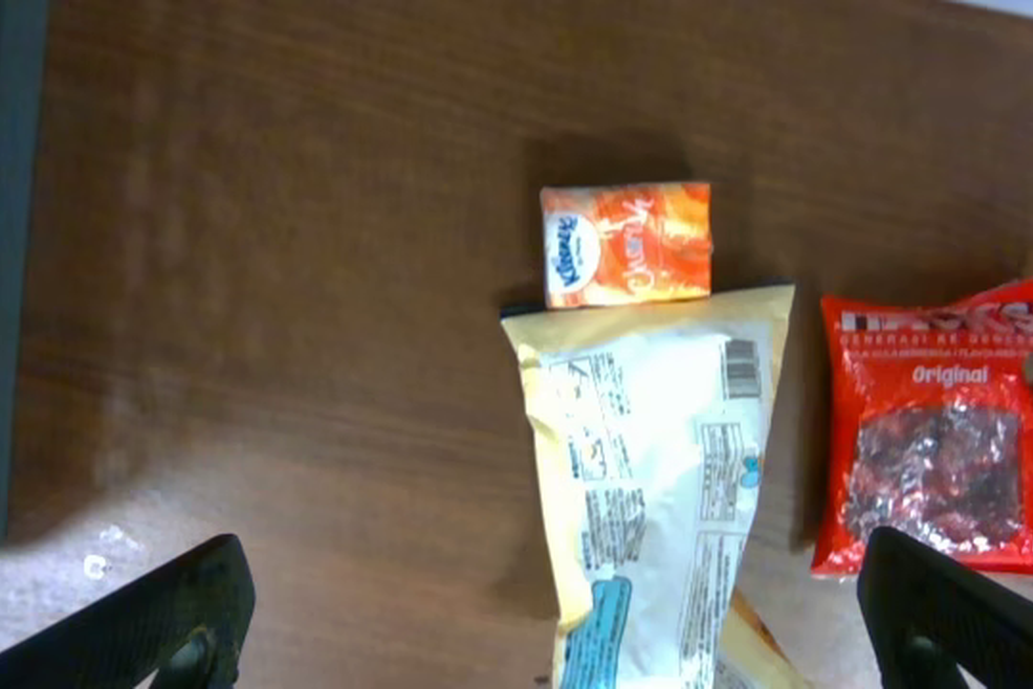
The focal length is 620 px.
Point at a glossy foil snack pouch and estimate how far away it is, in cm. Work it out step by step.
Location: (628, 232)
Edge pixels: (546, 248), (710, 241)
Size in the image = sqrt((710 - 546)**2 + (248 - 241)**2) = 164 px
Real size ~ 7.2 cm
Distance from the camera = focal length * real size / size in the image = 620 * 7.2 / 164 = 27.2 cm
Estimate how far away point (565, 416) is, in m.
0.285
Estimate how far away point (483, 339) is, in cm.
30.8
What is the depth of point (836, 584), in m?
0.331
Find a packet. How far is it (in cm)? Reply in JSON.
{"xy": [934, 423], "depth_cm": 28.1}
